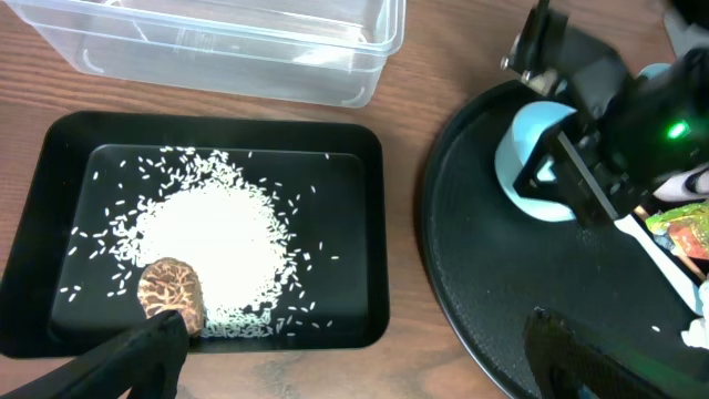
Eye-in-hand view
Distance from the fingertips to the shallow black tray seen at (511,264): 282 millimetres.
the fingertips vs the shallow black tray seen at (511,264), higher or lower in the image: Lower.
